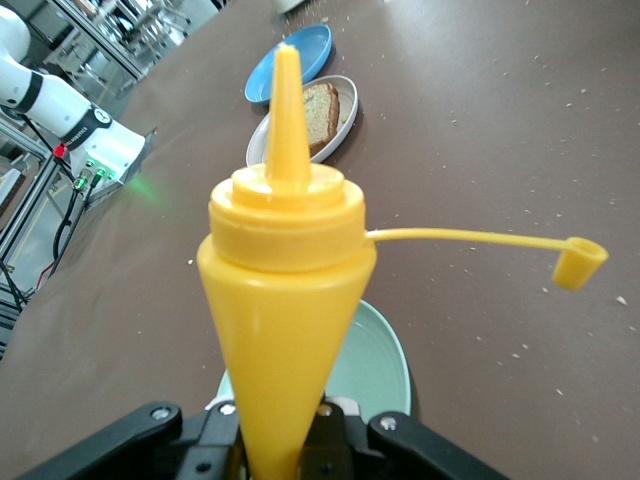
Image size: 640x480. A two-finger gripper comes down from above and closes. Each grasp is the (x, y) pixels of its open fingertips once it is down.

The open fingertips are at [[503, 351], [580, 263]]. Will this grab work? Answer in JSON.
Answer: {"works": false, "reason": "finger_hits_object"}

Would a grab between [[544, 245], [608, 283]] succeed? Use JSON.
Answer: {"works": true}

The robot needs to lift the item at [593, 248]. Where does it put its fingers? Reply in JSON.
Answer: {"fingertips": [[539, 248], [610, 283]]}

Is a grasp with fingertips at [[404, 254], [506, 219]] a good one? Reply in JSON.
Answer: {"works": true}

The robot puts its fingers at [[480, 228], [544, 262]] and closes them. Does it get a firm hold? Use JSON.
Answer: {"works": false, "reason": "slips"}

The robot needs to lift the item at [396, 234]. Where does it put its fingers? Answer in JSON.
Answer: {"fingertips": [[469, 224], [479, 258]]}

